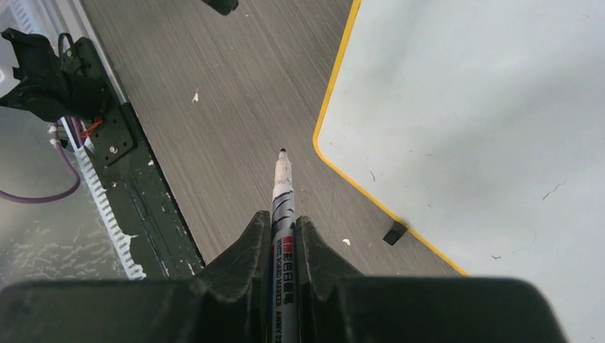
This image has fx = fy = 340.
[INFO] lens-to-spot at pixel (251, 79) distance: 44.3 cm
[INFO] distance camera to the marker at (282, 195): 15.3 cm
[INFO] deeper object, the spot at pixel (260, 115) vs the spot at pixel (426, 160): the spot at pixel (260, 115)
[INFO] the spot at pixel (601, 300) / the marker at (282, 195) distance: 26.9 cm
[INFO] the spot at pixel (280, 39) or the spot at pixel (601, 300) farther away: the spot at pixel (280, 39)
